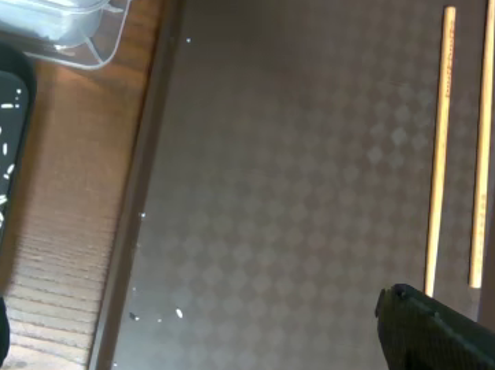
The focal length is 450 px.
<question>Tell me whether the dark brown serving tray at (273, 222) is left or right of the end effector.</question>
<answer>Right</answer>
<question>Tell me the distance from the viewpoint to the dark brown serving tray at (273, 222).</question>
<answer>About 316 mm</answer>
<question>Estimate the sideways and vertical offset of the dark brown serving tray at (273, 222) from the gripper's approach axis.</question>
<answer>Right by 59 mm; down by 111 mm</answer>
